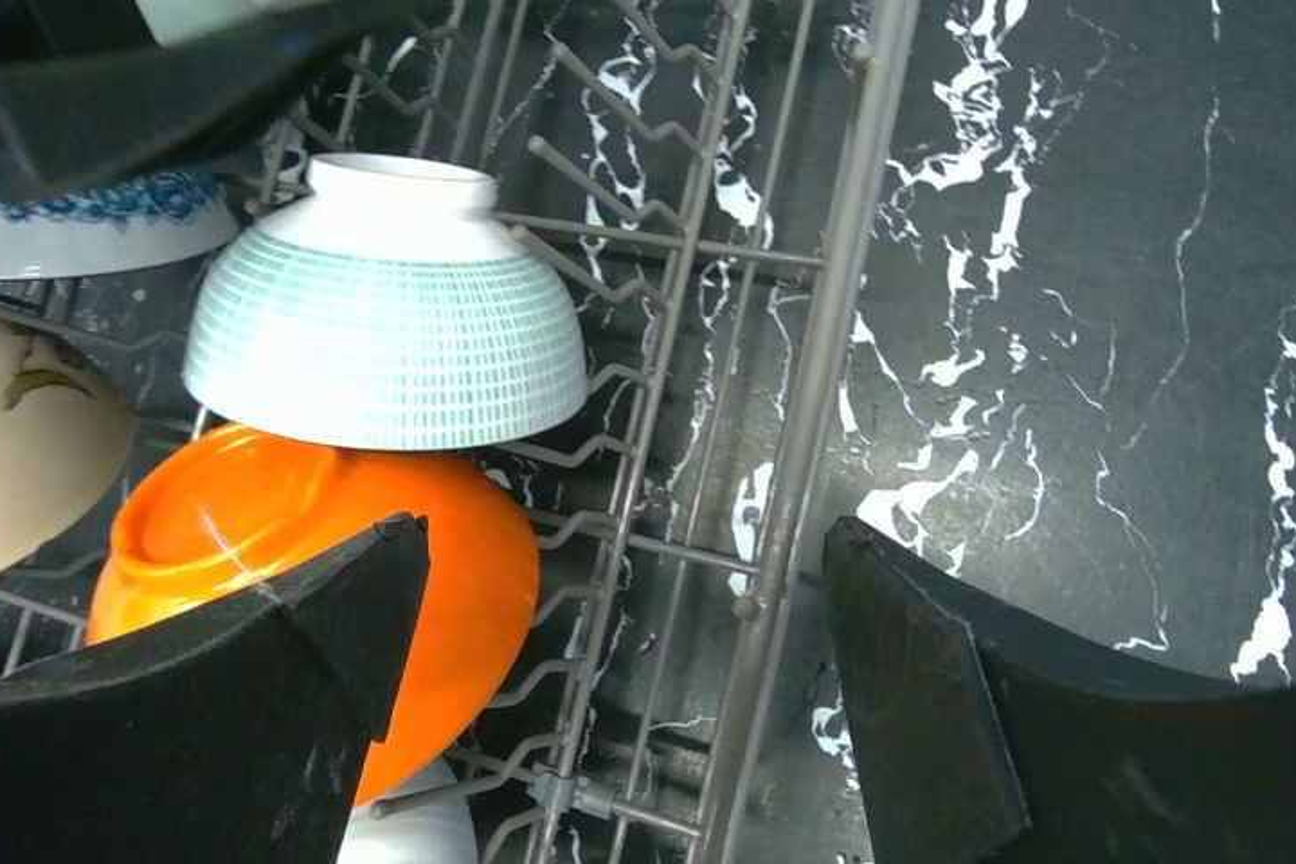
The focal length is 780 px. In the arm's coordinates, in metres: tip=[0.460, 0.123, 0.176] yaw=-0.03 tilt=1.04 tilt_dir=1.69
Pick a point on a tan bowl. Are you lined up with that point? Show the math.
Tan bowl: pixel (15, 423)
Going straight down, the gripper lands at: (731, 544)
Offset right in the image ≈ -0.215 m
Offset up in the image ≈ 0.038 m
Image right, in the arm's axes = (cos(yaw), sin(yaw)) = (cos(-0.03), sin(-0.03)) = (1.000, -0.030)
Image up, in the arm's axes = (-sin(yaw), cos(yaw)) = (0.030, 1.000)
Move = offset right · image right + offset up · image up = -0.215 · (1.000, -0.030) + 0.038 · (0.030, 1.000) = (-0.214, 0.044) m
New position = tip + move = (0.460, 0.123) + (-0.214, 0.044) = (0.246, 0.167) m
Distance to move = √((-0.214)² + 0.044²) = 0.218 m
Lined up (within 0.02 m)? 0.218 ≥ 0.02, so no
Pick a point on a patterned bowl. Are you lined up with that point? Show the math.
Patterned bowl: pixel (146, 224)
Going straight down, the gripper lands at: (731, 544)
Offset right in the image ≈ -0.192 m
Offset up in the image ≈ 0.110 m
Image right, in the arm's axes = (cos(yaw), sin(yaw)) = (cos(-0.03), sin(-0.03)) = (1.000, -0.030)
Image up, in the arm's axes = (-sin(yaw), cos(yaw)) = (0.030, 1.000)
Move = offset right · image right + offset up · image up = -0.192 · (1.000, -0.030) + 0.110 · (0.030, 1.000) = (-0.189, 0.116) m
New position = tip + move = (0.460, 0.123) + (-0.189, 0.116) = (0.271, 0.239) m
Distance to move = √((-0.189)² + 0.116²) = 0.222 m
Lined up (within 0.02 m)? 0.222 ≥ 0.02, so no
